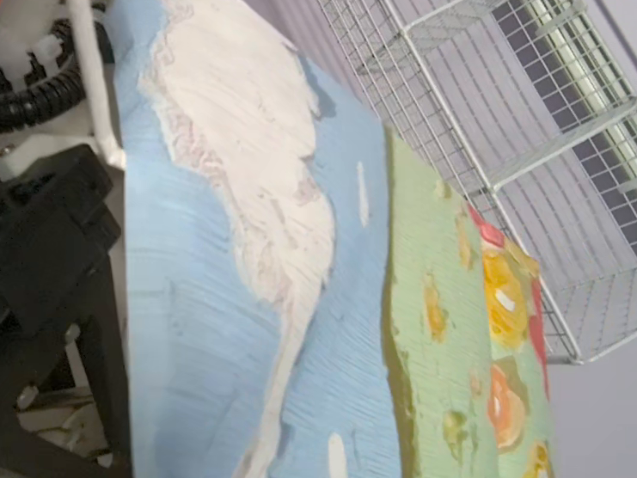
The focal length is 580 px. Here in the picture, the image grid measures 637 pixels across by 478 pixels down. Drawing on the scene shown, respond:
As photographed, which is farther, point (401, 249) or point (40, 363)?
point (401, 249)

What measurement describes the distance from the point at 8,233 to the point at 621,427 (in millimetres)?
559

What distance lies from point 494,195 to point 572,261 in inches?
7.75

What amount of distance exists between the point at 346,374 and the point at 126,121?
81 millimetres

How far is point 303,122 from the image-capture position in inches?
6.25

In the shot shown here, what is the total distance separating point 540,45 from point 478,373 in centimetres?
35.9

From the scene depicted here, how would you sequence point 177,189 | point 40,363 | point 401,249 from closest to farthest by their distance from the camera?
point 177,189
point 40,363
point 401,249

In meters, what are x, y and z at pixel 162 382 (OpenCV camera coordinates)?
(-0.025, 0.022, 0.092)

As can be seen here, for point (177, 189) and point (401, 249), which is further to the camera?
point (401, 249)

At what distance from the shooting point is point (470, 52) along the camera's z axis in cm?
54.8

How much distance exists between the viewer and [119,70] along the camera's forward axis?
0.12 meters

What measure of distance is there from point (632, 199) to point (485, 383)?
33.5cm

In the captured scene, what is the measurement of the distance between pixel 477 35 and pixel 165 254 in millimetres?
500

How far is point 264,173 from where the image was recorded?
0.439 ft

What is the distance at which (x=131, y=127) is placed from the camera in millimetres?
108

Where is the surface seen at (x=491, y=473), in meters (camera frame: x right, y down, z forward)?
(0.051, 0.070, 0.212)

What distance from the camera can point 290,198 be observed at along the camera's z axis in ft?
0.46

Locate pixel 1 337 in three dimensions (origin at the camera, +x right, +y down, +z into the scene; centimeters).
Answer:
(-7.3, 2.2, 12.1)

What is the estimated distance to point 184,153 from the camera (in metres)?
0.11

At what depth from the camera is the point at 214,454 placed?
3.85 inches

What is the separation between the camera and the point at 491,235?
259 millimetres

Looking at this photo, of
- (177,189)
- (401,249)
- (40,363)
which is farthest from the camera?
(401,249)
